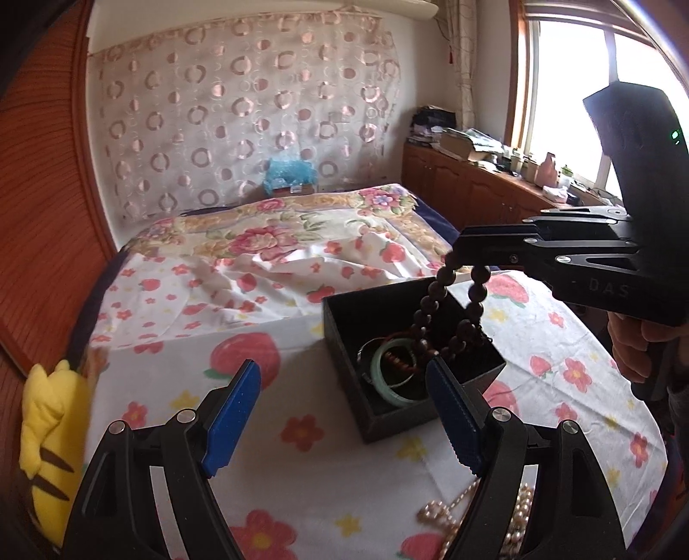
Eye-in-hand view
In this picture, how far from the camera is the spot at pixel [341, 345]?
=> Approx. 0.205 meters.
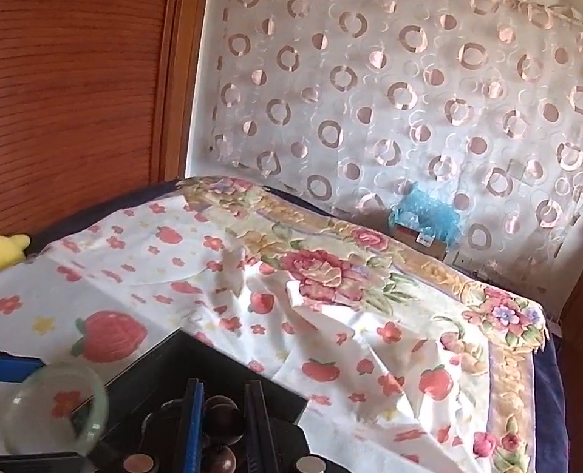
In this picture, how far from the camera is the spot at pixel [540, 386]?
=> Approx. 0.846 meters.
